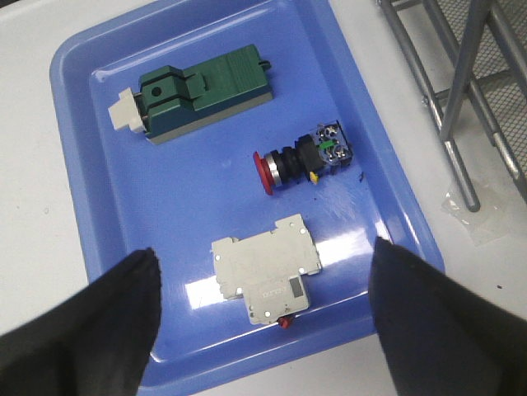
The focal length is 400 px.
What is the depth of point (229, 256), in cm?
30.3
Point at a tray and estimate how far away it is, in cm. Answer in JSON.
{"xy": [185, 193], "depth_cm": 36.1}
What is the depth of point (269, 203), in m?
0.34
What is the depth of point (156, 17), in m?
0.38
